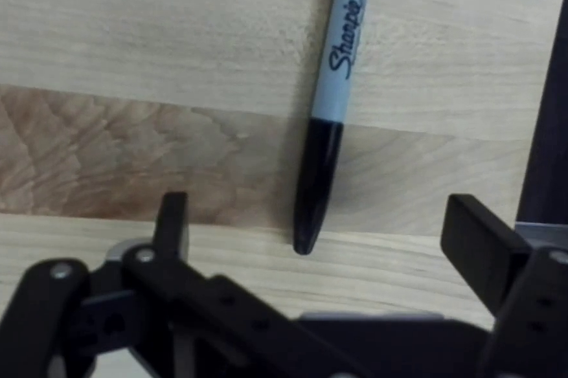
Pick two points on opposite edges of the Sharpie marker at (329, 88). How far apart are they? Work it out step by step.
Physical span ~ 1.2 cm
Endpoints: (316, 86), (349, 92)
Span in pixels = sqrt((349 - 316)**2 + (92 - 86)**2) = 34 px
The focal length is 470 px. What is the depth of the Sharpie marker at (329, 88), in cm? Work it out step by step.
Depth = focal length * physical span / span in pixels = 470 * 1.2 / 34 = 16.6 cm
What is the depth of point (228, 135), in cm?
17.2
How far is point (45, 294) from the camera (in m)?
0.099
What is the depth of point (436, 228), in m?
0.200
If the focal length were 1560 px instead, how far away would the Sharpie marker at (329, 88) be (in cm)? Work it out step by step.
Depth = focal length * physical span / span in pixels = 1560 * 1.2 / 34 = 55.1 cm
